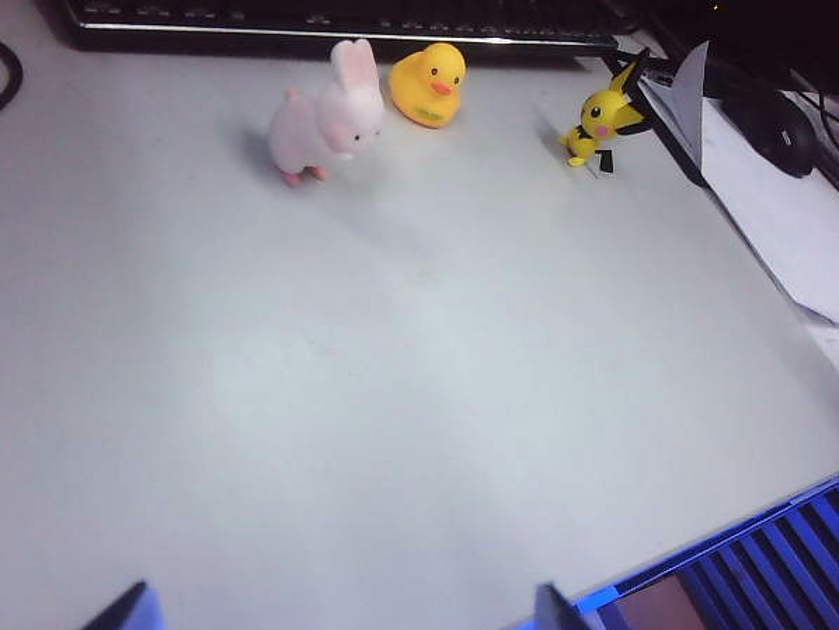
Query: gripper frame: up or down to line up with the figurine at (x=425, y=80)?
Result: up
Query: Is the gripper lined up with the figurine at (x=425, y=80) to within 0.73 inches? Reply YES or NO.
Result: NO
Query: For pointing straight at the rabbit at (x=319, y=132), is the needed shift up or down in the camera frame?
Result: up
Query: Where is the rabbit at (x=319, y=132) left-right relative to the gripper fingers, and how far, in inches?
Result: left: 1.2
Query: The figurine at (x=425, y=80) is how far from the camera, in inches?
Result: 14.5
